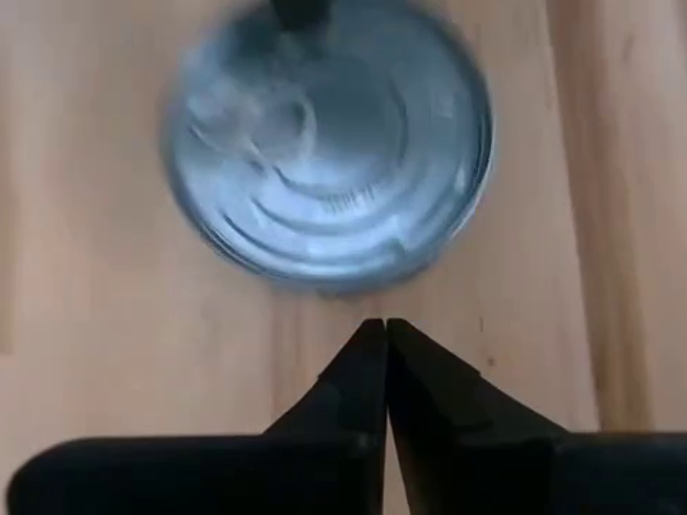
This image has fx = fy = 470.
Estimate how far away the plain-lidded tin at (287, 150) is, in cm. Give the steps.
Physical size ≈ 9.0 cm
Edge pixels: (167, 159), (491, 135)
Apparent size = √((491 - 167)² + (159 - 135)²) = 325 px
Distance from the camera = focal length · physical size / apparent size = 470 · 9.0 / 325 = 13.0 cm
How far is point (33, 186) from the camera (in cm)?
15.8
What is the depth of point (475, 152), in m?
0.130
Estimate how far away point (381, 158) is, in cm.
12.7
